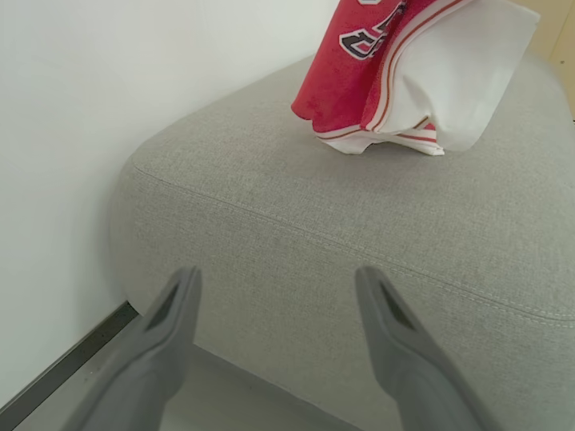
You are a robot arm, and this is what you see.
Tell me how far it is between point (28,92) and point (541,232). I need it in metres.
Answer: 0.505 metres
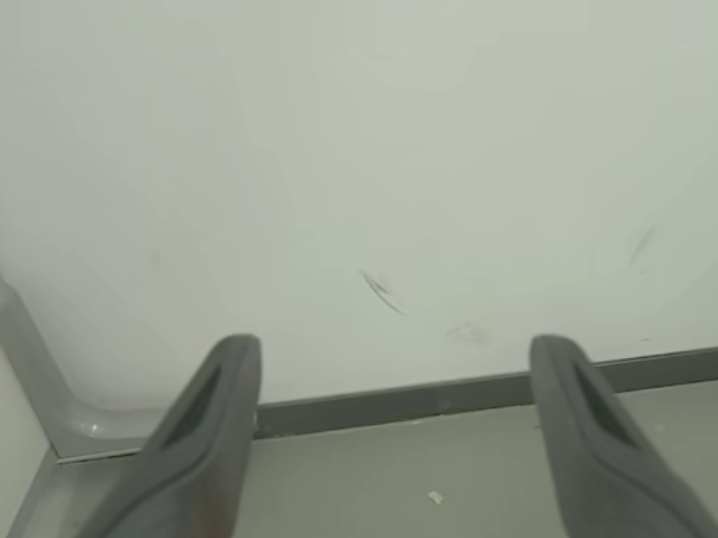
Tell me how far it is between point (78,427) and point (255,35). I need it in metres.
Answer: 0.401 metres
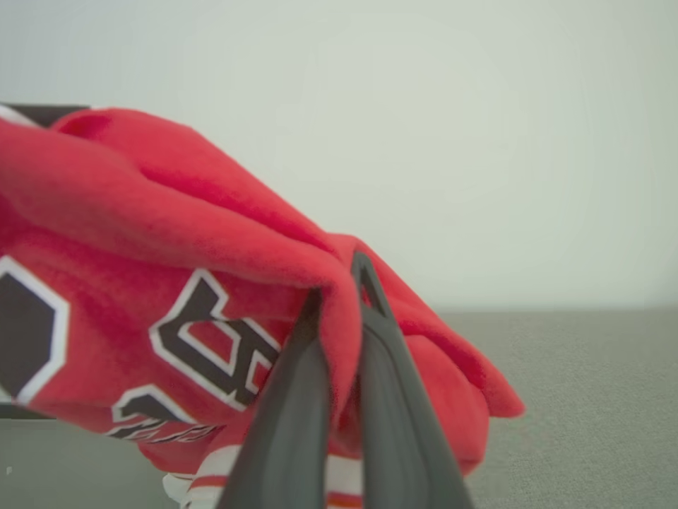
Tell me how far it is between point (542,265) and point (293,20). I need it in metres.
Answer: 0.490 metres
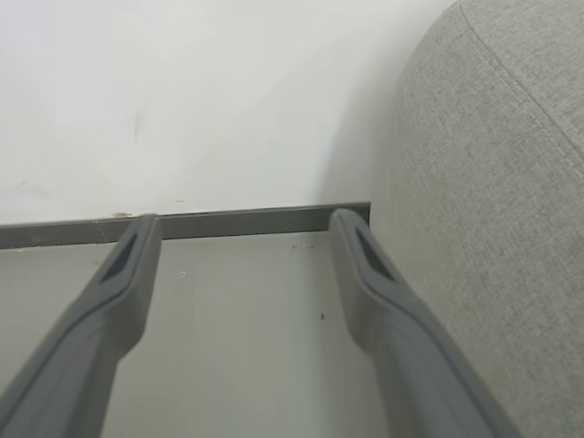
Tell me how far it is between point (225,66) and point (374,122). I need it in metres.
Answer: 0.161 metres
